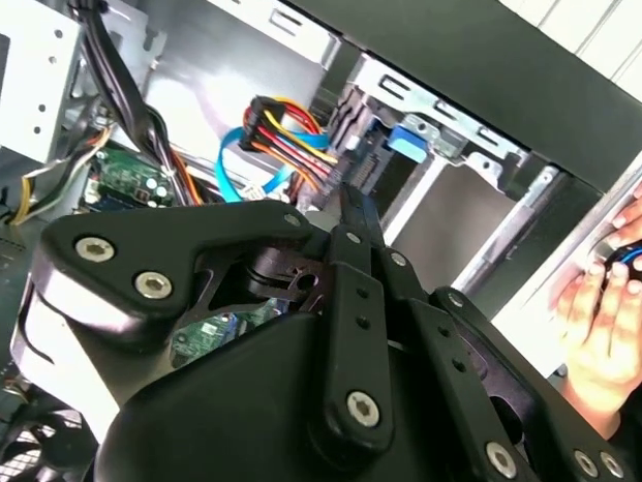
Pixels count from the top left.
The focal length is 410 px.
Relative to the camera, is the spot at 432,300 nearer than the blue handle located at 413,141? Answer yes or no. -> yes
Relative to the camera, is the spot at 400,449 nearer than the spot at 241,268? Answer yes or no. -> yes
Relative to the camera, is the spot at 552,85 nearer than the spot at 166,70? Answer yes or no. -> yes
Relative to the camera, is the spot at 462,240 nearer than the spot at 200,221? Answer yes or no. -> no
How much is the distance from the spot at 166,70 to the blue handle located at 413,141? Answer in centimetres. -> roughly 22.1cm
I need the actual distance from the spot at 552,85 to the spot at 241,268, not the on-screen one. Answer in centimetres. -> roughly 13.5cm
